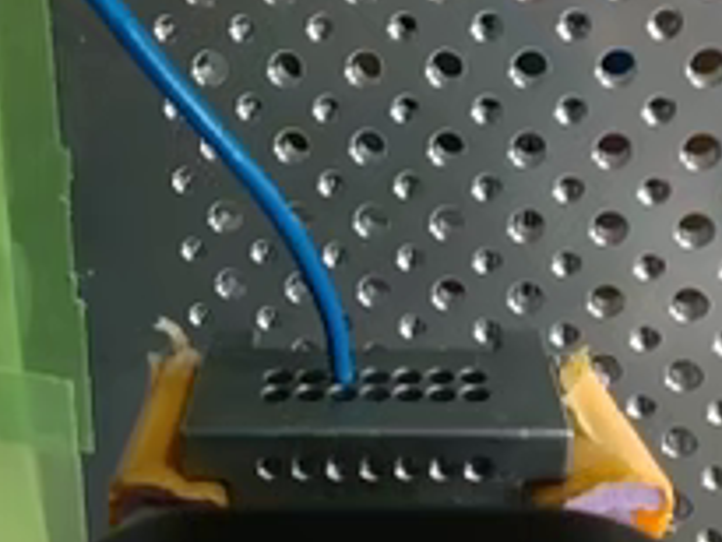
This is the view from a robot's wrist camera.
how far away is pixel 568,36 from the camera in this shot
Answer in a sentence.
Pixel 568,36 sits about 24.7cm away.
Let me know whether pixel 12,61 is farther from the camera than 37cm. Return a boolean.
false
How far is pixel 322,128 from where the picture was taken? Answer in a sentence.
I'd say 26.7cm.
